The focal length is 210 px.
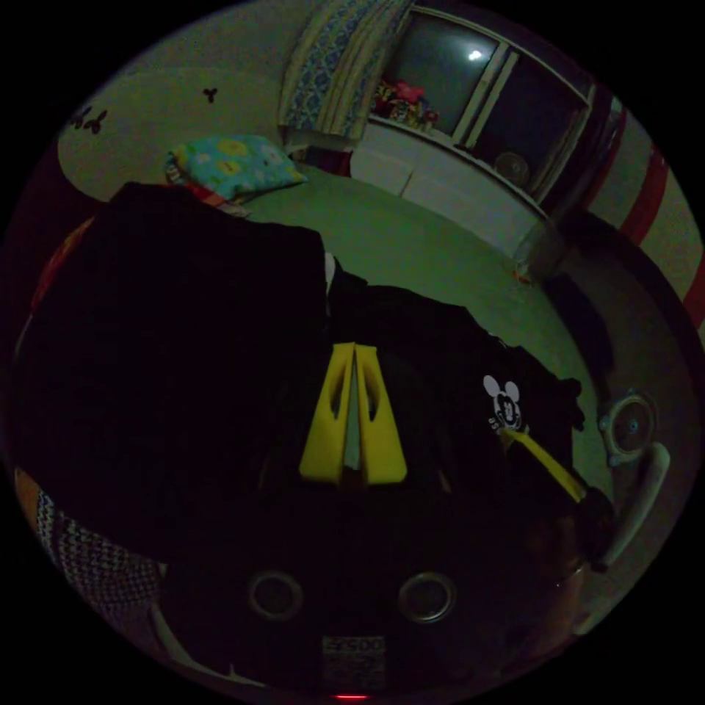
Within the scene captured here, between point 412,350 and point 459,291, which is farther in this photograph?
point 459,291

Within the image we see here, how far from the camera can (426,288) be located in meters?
0.577

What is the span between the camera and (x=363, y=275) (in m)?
0.518

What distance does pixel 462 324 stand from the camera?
505 mm

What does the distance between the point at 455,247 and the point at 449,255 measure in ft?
0.640

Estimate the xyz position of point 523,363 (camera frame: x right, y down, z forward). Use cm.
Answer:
(50.4, 1.2, 49.7)

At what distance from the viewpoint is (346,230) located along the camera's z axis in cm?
65.9

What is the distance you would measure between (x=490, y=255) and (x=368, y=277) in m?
1.156

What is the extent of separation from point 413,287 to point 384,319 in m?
0.212

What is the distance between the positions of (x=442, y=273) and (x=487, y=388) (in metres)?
0.447

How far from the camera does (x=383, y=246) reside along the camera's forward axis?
0.652m

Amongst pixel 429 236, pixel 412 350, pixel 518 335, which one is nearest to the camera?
pixel 412 350

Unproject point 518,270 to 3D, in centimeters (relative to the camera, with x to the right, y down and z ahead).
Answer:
(109.9, -59.3, 104.9)

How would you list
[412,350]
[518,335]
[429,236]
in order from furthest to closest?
[429,236], [518,335], [412,350]

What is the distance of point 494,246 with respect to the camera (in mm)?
1348

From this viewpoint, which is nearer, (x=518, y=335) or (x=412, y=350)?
(x=412, y=350)

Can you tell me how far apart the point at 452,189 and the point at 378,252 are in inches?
49.50

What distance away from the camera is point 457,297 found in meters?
0.611

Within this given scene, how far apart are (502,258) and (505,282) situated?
54.6cm

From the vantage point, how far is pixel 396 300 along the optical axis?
1.512ft

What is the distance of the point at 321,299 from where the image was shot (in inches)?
10.71

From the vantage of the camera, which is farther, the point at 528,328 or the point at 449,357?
the point at 528,328

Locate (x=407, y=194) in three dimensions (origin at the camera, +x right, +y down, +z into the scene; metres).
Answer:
(0.401, -1.267, 1.261)
